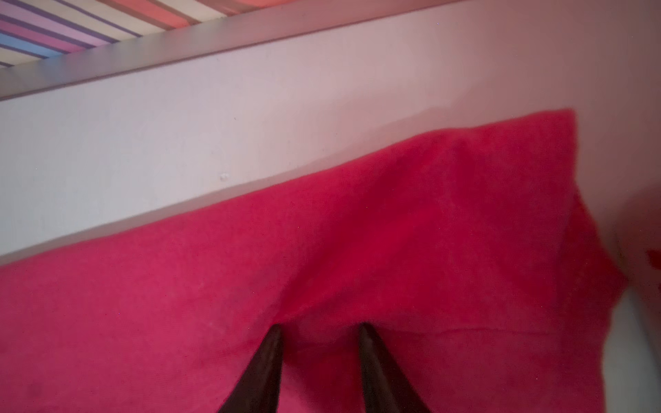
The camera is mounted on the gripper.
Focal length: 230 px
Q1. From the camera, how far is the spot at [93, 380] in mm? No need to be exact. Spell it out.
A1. one hundred five millimetres

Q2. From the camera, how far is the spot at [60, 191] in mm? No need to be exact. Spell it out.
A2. one hundred twenty-eight millimetres

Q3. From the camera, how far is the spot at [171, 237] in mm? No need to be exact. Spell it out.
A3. one hundred eleven millimetres

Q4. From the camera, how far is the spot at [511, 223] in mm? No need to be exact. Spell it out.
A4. ninety-two millimetres

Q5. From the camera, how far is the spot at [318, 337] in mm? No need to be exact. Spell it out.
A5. ninety-three millimetres

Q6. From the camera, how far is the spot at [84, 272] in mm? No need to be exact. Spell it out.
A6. one hundred fourteen millimetres

